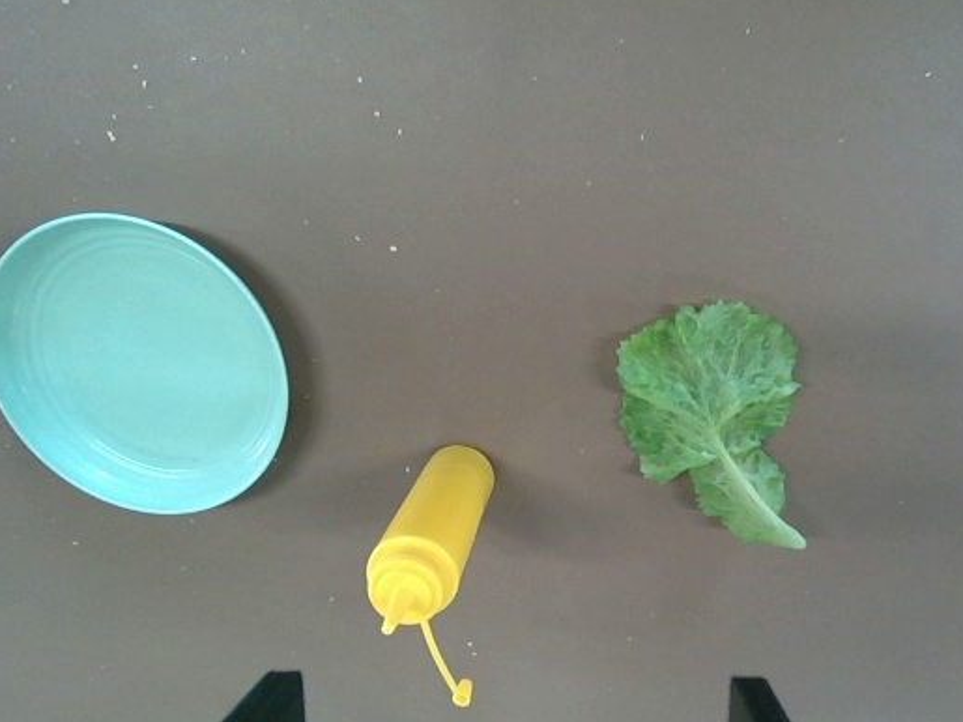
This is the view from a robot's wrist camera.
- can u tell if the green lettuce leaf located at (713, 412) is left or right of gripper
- Horizontally, the green lettuce leaf located at (713, 412) is offset from the gripper to the right.
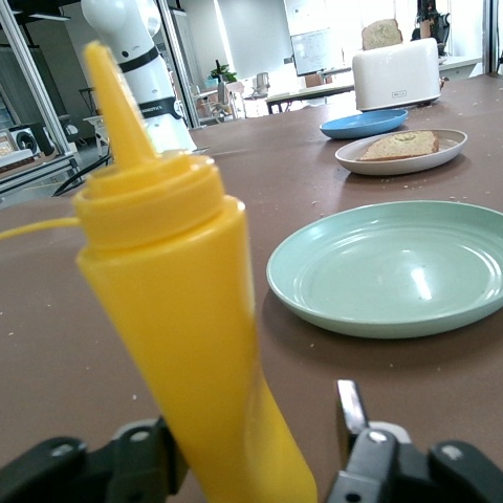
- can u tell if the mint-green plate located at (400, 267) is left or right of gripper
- Horizontally, the mint-green plate located at (400, 267) is offset from the gripper to the right.
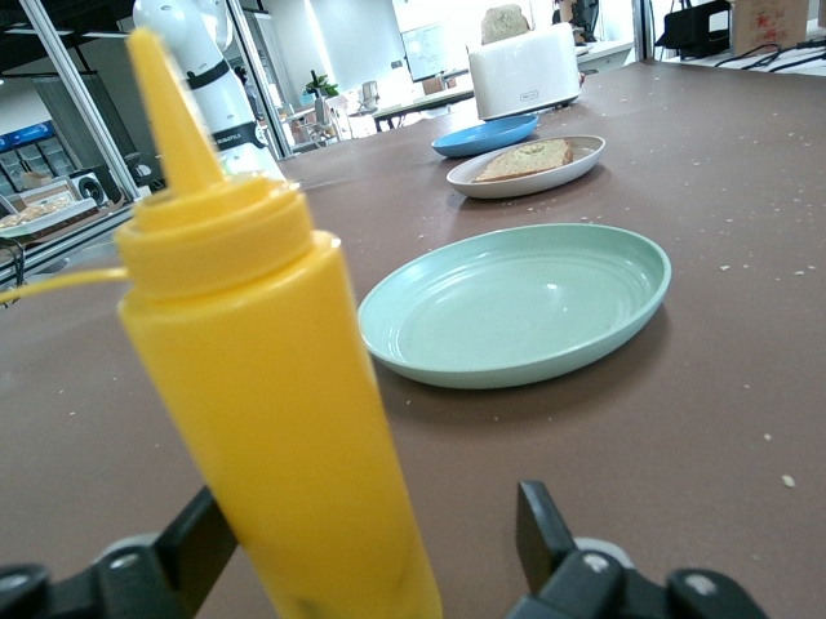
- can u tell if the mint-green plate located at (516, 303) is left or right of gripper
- Horizontally, the mint-green plate located at (516, 303) is offset from the gripper to the right.
